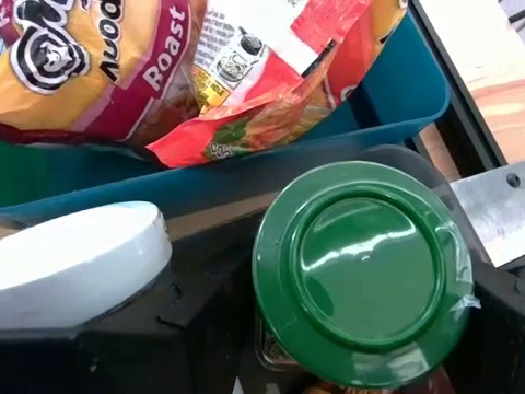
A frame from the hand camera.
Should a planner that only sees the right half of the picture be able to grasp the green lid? Yes.
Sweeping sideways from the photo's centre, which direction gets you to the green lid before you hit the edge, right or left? Right.
